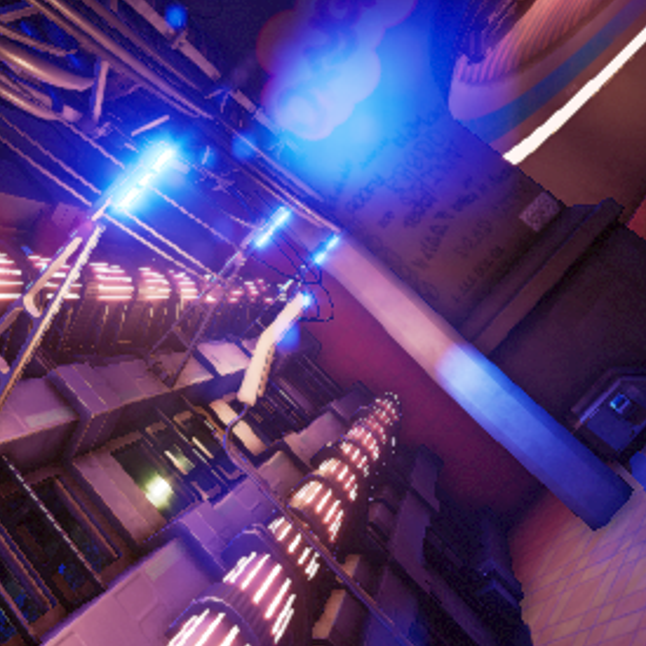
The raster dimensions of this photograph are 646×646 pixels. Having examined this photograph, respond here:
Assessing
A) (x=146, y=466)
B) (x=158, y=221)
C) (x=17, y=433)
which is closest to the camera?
(x=17, y=433)

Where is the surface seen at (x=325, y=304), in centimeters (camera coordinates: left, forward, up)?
(2, 2408, 75)

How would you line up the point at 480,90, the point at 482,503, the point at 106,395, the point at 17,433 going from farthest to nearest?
1. the point at 480,90
2. the point at 482,503
3. the point at 106,395
4. the point at 17,433

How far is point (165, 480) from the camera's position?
36.6 ft

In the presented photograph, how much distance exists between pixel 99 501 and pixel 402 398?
1562 cm

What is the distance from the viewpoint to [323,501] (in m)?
11.4

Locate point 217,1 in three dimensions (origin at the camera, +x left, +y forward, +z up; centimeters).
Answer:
(332, 2221, 1022)

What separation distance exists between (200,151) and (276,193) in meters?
1.92

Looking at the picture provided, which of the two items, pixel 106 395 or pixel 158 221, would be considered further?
pixel 158 221

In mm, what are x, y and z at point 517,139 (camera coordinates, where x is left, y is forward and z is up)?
(-11166, 44134, 10847)

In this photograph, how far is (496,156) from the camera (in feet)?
69.1

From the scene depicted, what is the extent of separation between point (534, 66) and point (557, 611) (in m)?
37.2

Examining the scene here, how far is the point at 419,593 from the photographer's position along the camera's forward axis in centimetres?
1340

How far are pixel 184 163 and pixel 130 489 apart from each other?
22.1ft

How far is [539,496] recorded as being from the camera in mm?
22996

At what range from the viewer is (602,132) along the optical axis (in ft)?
165

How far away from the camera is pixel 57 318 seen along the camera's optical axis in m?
10.4

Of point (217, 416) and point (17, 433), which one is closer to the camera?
point (17, 433)

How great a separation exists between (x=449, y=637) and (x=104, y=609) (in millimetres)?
9299

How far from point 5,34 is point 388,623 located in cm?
687

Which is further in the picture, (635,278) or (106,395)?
(635,278)

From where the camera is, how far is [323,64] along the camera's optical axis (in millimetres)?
21736

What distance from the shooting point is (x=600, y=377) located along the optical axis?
767 inches
